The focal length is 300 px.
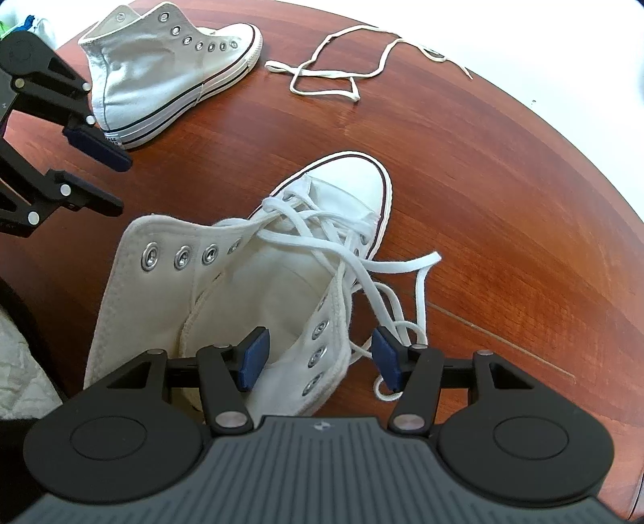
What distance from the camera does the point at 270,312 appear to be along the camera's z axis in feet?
0.514

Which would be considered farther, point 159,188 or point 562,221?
point 562,221

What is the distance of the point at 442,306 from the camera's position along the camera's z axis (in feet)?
0.783

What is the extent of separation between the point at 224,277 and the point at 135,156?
207 millimetres

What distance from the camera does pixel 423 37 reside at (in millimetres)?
418

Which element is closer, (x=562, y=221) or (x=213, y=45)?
(x=213, y=45)

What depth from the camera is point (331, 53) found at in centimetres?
36.3

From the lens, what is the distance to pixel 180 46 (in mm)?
211

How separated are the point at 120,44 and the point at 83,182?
0.146m

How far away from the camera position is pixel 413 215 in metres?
0.269

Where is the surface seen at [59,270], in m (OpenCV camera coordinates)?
(-0.229, 0.007, 0.194)

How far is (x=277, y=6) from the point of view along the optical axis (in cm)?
42.5

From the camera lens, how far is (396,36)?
0.428 meters

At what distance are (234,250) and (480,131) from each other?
0.379m

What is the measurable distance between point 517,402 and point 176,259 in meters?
0.113

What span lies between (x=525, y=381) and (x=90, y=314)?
0.884 feet

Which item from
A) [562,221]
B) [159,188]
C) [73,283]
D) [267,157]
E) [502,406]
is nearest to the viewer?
[502,406]

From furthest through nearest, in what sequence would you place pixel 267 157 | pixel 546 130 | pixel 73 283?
pixel 546 130 > pixel 267 157 > pixel 73 283

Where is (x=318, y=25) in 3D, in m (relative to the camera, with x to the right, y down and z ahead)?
(0.000, -0.410, 0.403)

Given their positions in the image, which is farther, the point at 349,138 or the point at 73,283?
the point at 349,138

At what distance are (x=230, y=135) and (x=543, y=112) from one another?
0.575 metres

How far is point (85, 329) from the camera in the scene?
18.3cm

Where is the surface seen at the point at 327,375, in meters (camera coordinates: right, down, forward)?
(0.003, 0.036, 0.093)
